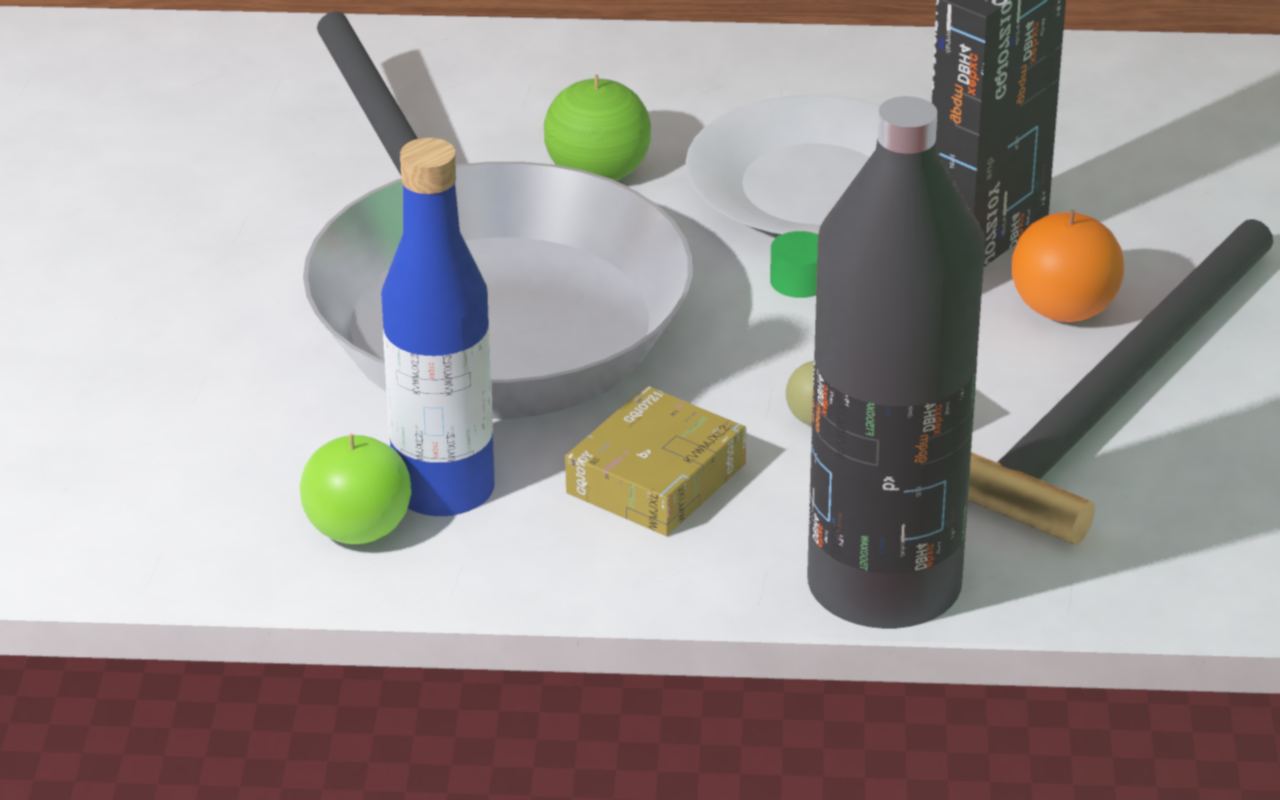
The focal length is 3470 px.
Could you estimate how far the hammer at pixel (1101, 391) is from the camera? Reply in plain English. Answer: The hammer at pixel (1101, 391) sits about 6.8 feet away.
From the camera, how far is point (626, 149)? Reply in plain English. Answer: Maybe 7.4 feet.
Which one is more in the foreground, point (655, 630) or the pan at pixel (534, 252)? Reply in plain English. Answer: Point (655, 630).
